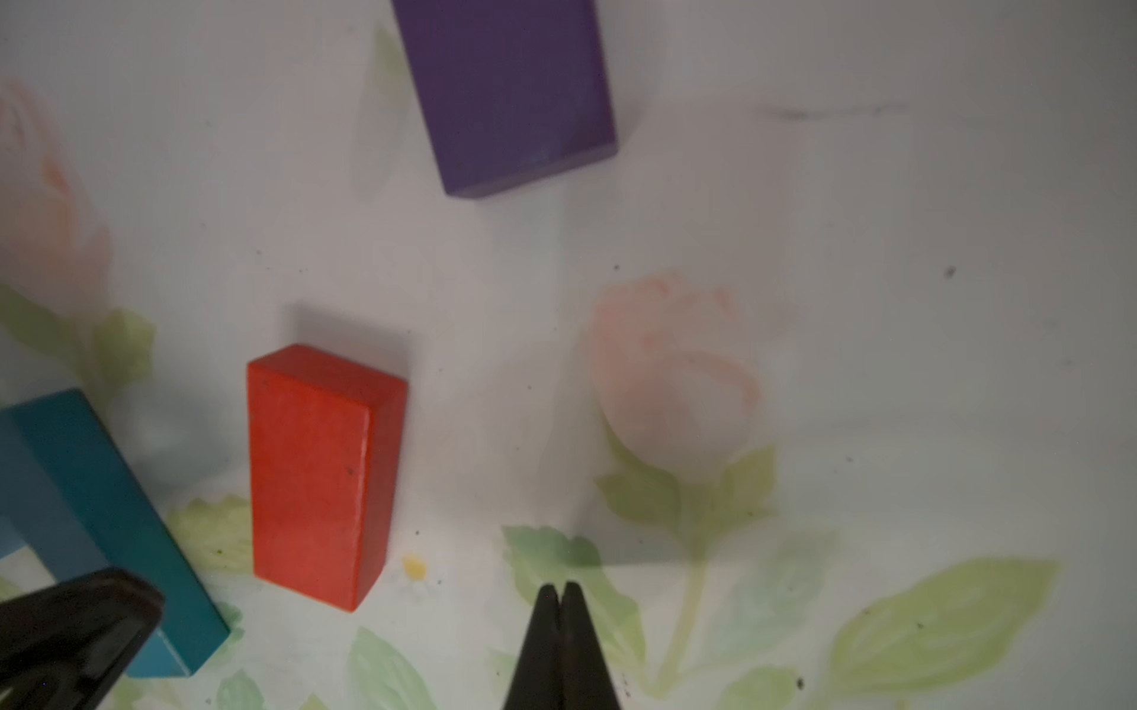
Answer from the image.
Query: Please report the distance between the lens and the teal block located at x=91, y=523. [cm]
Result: 11 cm.
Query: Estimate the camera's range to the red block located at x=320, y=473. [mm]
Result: 89 mm.
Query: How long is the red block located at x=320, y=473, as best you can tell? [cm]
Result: 6 cm.
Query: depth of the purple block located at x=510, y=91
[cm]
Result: 6 cm.
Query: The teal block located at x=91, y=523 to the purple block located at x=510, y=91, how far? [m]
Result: 0.15 m.
